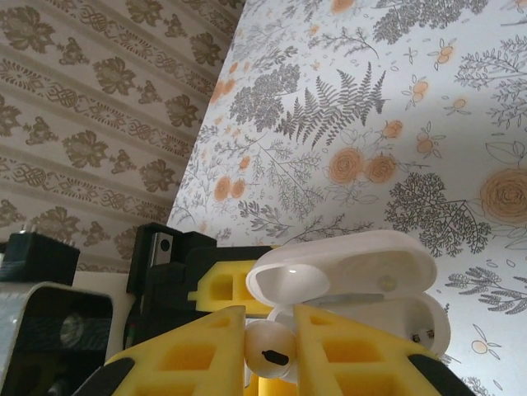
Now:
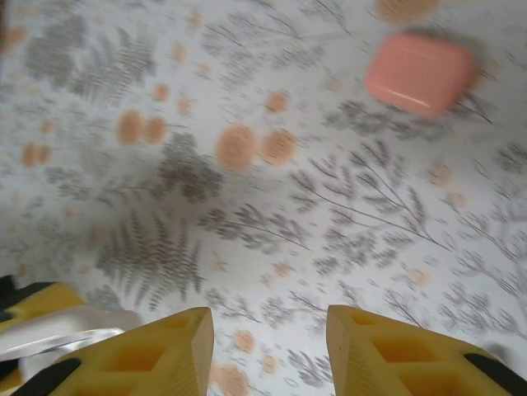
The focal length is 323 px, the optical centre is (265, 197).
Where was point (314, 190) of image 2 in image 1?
out of view
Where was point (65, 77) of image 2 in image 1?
[271, 118]
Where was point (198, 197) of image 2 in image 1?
[448, 250]
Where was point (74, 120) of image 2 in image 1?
[277, 157]
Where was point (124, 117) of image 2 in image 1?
[340, 155]
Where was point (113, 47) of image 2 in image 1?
[330, 88]
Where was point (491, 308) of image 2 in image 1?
out of view
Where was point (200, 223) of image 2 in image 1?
[450, 284]
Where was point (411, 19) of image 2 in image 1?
out of view
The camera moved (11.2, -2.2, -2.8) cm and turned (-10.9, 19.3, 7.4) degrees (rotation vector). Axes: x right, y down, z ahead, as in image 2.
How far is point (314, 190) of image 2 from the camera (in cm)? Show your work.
Same point in image 1: out of view, so can't triangulate
Depth by eye ≈ 24.5 cm
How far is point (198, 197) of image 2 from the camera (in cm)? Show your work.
Same point in image 1: (448, 250)
Lens distortion: small
With the camera's turn undone = (448, 250) rotated by (10.9, -19.3, -7.4) degrees = (323, 171)
Parallax in x = 323 − 198 = 125 px
Pixels from centre = 323 − 265 = 58 px
Depth = (focal length × move right − pixels from centre × move ahead) ÷ parallax = (323 × 11.2 − 58 × (-2.8)) ÷ 125 = (3617.6 − (-162.4)) ÷ 125 = 3780 ÷ 125 = 30.2 cm
